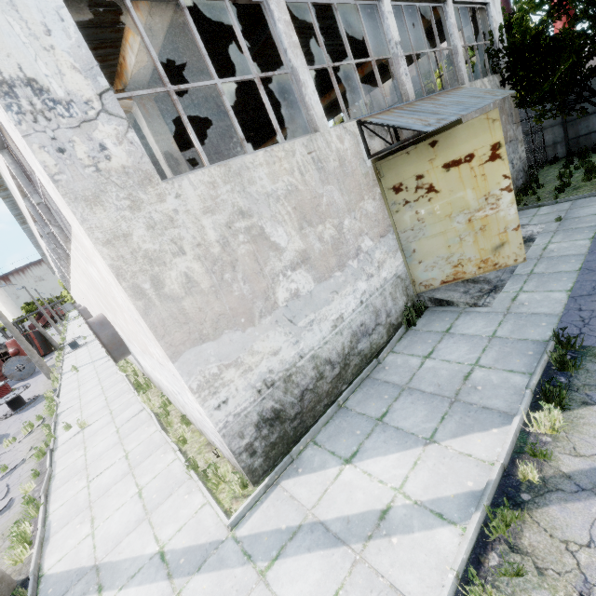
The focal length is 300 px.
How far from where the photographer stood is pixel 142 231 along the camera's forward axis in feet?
14.5

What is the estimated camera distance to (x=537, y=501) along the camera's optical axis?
3.62 meters

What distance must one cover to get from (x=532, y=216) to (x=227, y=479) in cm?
1365

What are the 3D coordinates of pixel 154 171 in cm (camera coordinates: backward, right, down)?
(-452, -218, -192)

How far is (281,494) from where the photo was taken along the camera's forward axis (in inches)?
204

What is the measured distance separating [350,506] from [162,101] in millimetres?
15392

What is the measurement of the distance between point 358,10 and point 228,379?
9492 mm

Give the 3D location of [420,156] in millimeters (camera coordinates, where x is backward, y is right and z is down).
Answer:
(-7402, 3042, -3505)

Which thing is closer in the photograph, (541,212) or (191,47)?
(191,47)

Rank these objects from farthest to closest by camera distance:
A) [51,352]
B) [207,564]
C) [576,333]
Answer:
[51,352]
[576,333]
[207,564]

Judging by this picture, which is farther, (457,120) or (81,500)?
(457,120)

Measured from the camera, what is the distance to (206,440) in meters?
7.45

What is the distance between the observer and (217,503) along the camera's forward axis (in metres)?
5.57

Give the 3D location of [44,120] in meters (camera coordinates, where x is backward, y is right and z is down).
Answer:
(-3.76, -3.20, -2.24)

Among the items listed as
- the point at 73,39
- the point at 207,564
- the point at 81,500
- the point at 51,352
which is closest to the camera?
the point at 73,39

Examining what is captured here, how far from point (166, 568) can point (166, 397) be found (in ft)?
19.5

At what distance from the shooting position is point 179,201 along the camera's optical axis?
4.75 metres

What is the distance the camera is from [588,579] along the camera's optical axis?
9.55ft

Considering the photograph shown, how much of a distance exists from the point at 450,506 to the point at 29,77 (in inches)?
301

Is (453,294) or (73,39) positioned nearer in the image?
(73,39)

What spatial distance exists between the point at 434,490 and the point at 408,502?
0.41 m

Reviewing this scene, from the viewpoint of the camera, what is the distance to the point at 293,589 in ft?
12.6

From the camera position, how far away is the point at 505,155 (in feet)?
23.1
